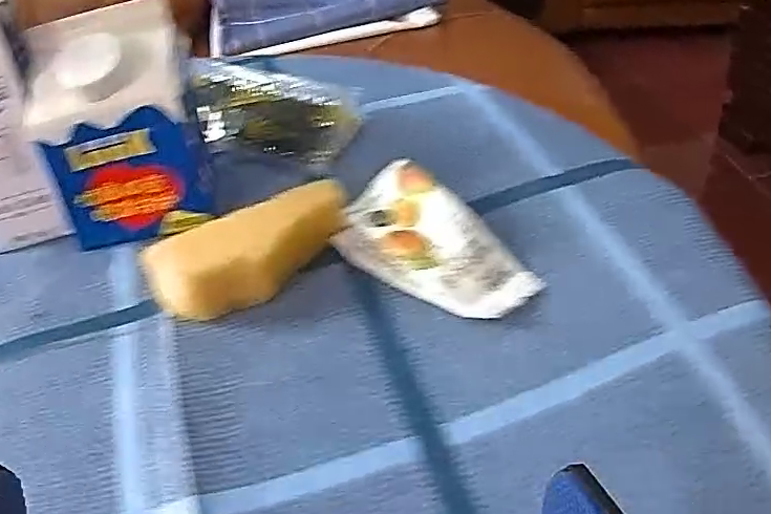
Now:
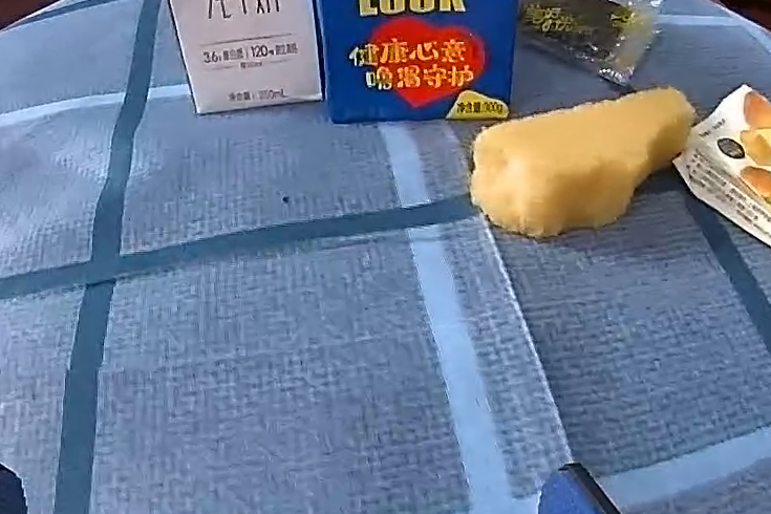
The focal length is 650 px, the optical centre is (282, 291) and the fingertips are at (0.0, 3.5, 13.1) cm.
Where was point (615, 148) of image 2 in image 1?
[245, 246]
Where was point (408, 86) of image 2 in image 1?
[127, 216]
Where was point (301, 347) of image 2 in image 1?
[32, 419]
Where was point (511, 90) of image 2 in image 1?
[214, 203]
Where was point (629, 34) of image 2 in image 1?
[338, 127]
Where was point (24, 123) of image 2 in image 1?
out of view
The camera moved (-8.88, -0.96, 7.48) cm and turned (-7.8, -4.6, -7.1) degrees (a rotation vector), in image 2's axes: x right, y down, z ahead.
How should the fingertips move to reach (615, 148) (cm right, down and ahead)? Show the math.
Same point in image 1: (245, 246)
Lens distortion: too large to triangulate
Depth by eye ≈ 17.4 cm
Right of the camera ≈ 10.0 cm
Down from the camera ≈ -4.3 cm
From the fingertips = (right, down, depth) − fingertips = (10.0, -4.3, 17.4) − (0.0, 3.5, 13.1) = (10.0, -7.8, 4.3) cm
If I closed now, would that point be between the fingertips? no
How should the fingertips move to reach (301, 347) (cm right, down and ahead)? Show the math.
Same point in image 1: (32, 419)
Lens distortion: too large to triangulate
Depth by eye ≈ 17.8 cm
Right of the camera = (x − centre x) × depth / focal length = (301 − 282) × 17.8 / 650 = 0.5 cm
Down from the camera = (y − centre y) × depth / focal length = (347 − 291) × 17.8 / 650 = 1.5 cm
From the fingertips = (right, down, depth) − fingertips = (0.5, 1.5, 17.8) − (0.0, 3.5, 13.1) = (0.5, -2.0, 4.7) cm
If I closed now, would that point be between the fingertips? no
